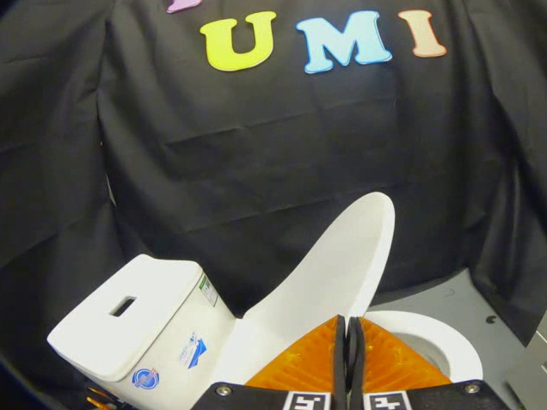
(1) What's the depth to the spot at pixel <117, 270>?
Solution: 1024 millimeters
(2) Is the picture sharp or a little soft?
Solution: It is a little soft, with some grain in the darker areas.
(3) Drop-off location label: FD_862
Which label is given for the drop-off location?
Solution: FD_862
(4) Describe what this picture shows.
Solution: A gripper with orange fingers is in front of a white toilet with its lid raised, with a black cloth and colourful letters behind it.
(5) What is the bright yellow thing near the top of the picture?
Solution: It is a letter U on the black cloth.
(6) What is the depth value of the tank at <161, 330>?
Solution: 385 millimeters
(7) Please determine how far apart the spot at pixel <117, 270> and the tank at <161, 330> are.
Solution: 804 millimeters
